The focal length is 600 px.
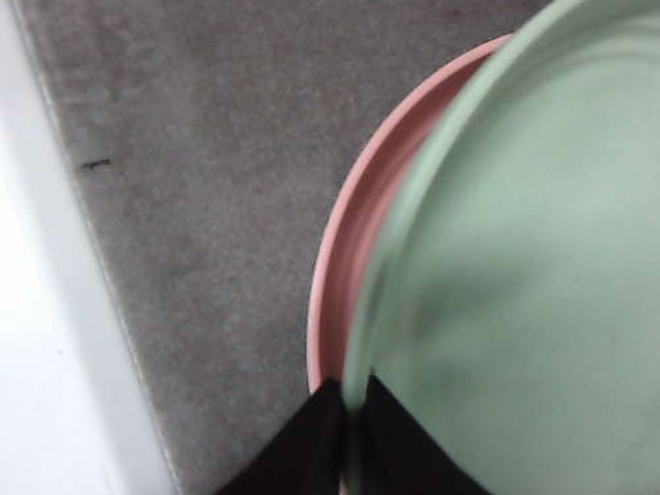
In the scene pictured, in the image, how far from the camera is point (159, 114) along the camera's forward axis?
0.202 m

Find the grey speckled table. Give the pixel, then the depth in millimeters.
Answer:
[220,138], 205 millimeters

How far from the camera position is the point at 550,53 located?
0.122 metres

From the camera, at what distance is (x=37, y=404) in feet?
0.614

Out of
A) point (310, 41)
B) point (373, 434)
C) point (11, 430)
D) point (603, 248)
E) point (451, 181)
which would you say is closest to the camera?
point (373, 434)

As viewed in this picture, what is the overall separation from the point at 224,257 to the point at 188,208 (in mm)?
20

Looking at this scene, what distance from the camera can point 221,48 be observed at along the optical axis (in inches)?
8.19

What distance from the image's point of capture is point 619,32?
0.128 m

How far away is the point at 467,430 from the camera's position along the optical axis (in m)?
0.143

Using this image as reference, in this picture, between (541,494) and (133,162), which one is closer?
(541,494)

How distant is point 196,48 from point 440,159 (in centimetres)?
13.1

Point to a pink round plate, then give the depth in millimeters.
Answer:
(358, 223), 202 millimeters

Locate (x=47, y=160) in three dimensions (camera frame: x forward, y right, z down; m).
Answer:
(0.194, -0.090, -0.028)

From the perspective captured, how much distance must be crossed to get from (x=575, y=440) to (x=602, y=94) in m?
0.090

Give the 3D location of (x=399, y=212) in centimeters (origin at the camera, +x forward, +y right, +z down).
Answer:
(10.6, 1.2, -0.6)

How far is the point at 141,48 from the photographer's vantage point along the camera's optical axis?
203 mm

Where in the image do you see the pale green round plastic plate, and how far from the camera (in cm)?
(577,283), 14.6 cm

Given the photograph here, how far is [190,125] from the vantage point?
0.668 feet

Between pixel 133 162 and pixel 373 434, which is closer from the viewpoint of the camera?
pixel 373 434

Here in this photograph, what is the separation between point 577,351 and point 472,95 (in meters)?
0.082
